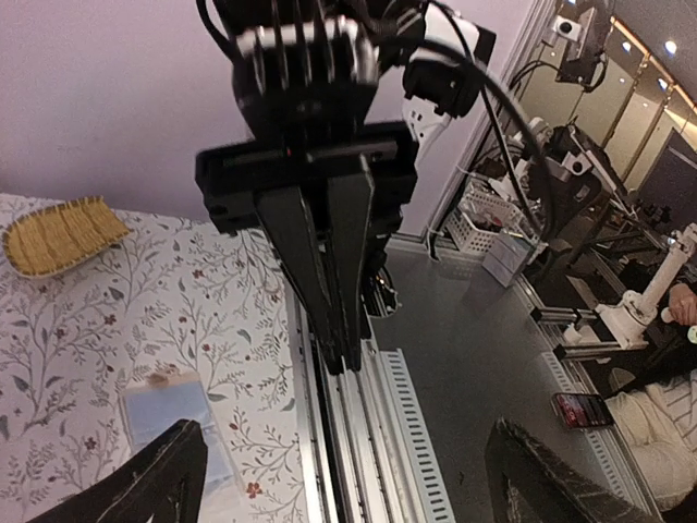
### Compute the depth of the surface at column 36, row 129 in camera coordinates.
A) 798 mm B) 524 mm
B

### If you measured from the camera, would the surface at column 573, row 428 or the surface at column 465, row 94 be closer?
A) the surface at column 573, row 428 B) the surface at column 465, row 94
B

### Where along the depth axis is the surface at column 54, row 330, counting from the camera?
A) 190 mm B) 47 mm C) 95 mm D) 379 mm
D

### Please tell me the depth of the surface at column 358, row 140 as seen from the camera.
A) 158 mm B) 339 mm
A

